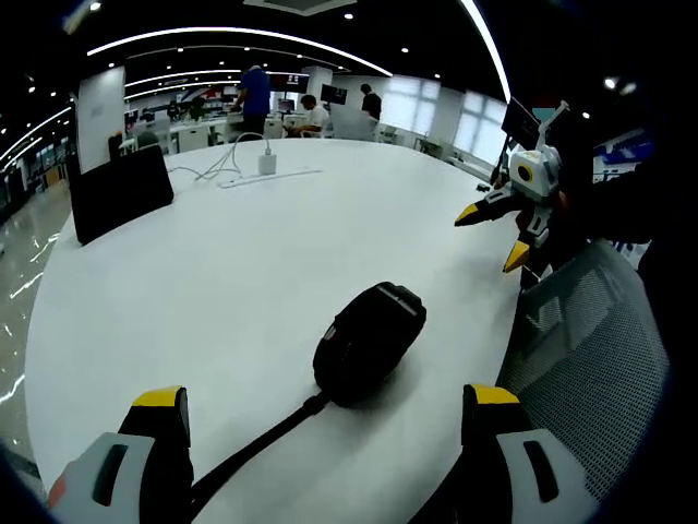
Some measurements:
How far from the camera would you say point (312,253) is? 0.303 metres
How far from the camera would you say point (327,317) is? 0.227 metres
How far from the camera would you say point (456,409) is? 0.163 metres
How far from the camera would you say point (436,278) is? 0.306 metres
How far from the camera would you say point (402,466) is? 0.124 metres
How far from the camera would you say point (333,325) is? 0.141 metres
